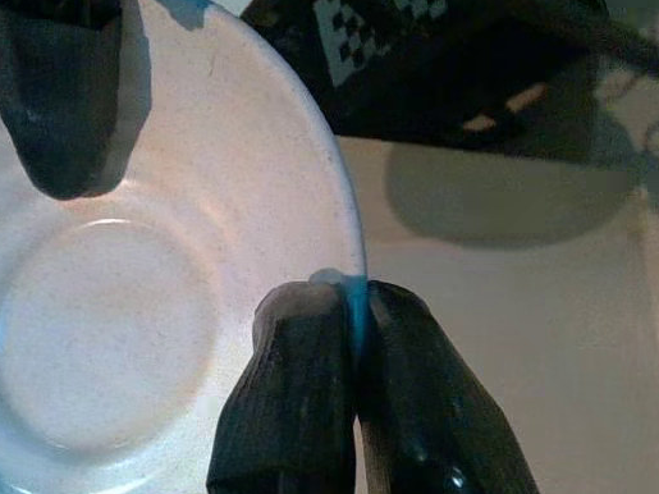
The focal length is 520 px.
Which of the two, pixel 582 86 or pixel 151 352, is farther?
pixel 582 86

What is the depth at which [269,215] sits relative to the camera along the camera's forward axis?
122mm

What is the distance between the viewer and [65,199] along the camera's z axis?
134 millimetres

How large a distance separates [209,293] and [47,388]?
2.03 inches

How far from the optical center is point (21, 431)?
0.134 meters

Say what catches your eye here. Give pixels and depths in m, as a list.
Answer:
- white bowl (106, 329): 0.135 m

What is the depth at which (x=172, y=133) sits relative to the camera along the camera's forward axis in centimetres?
13.2

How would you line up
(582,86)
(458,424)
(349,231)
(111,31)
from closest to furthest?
(458,424) < (349,231) < (111,31) < (582,86)

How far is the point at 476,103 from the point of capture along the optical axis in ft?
3.108

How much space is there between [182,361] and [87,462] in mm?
37

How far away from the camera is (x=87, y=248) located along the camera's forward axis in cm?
13.9

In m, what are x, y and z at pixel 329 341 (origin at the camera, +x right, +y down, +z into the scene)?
(0.000, 0.013, 0.072)

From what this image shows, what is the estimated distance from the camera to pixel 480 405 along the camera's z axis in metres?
0.067

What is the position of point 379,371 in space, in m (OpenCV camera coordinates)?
(0.007, 0.017, 0.071)

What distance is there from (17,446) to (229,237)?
0.265 ft

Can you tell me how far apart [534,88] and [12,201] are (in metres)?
0.967

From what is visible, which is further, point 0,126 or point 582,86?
point 582,86

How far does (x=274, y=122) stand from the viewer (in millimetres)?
110
